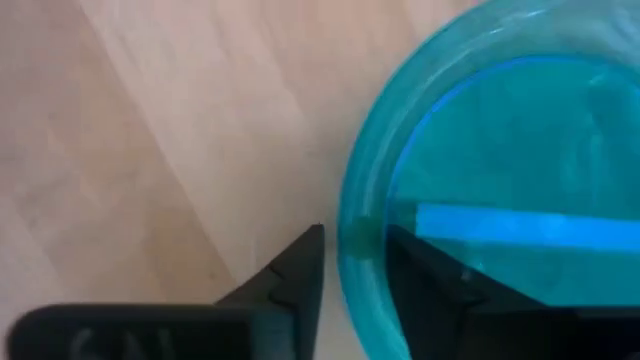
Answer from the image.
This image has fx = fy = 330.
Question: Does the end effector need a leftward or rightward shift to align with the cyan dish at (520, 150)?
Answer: right

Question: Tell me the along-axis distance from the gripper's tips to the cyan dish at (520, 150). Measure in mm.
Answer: 14 mm

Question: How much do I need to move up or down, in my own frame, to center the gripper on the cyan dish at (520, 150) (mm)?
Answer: up 27 mm

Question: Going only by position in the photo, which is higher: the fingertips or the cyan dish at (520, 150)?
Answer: the cyan dish at (520, 150)

